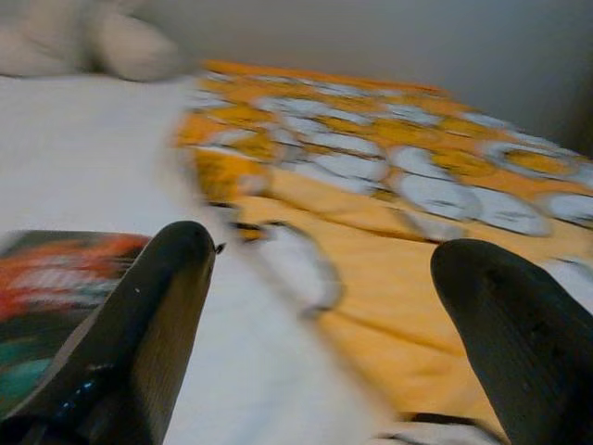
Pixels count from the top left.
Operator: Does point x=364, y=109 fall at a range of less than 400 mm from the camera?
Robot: no
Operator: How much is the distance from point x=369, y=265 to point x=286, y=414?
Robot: 150 mm
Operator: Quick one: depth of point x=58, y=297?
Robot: 294 mm
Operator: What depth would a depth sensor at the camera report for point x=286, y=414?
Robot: 237 mm
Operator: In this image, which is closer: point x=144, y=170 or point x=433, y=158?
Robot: point x=144, y=170
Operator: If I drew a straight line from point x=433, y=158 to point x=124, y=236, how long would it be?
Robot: 504 mm
